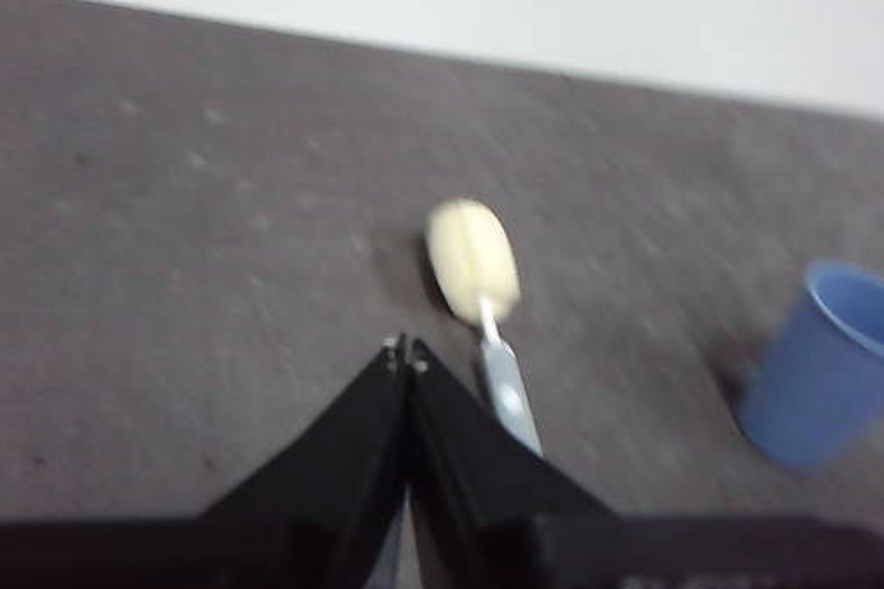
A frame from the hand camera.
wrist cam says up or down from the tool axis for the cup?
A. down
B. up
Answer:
A.
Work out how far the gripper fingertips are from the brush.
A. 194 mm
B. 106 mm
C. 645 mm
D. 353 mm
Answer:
D.
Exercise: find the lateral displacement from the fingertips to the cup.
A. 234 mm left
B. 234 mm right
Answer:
B.
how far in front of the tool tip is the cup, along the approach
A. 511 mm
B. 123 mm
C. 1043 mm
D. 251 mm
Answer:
D.
